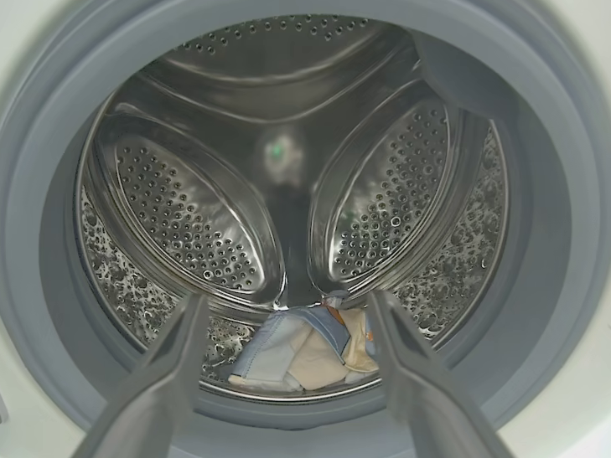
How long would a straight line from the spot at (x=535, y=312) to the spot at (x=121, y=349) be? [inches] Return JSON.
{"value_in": 9.9}
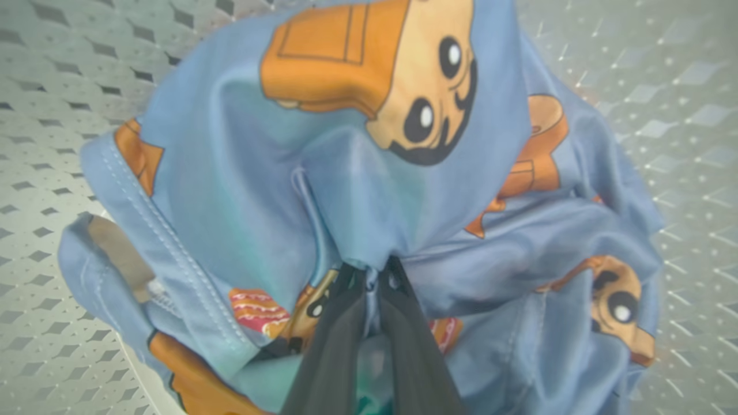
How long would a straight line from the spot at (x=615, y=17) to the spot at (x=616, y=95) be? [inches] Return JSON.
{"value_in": 1.9}
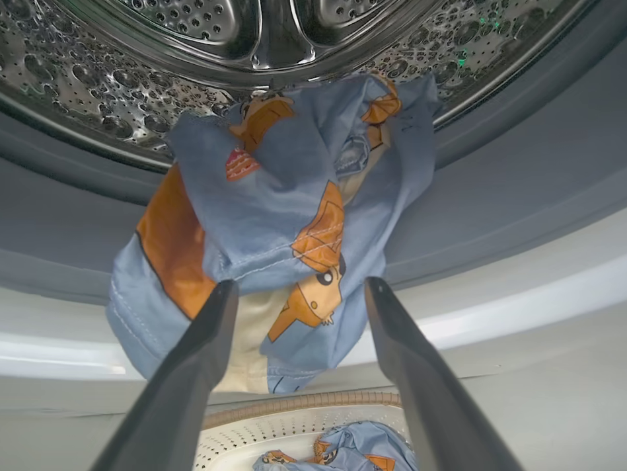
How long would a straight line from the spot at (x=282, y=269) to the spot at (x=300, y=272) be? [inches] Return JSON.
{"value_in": 0.3}
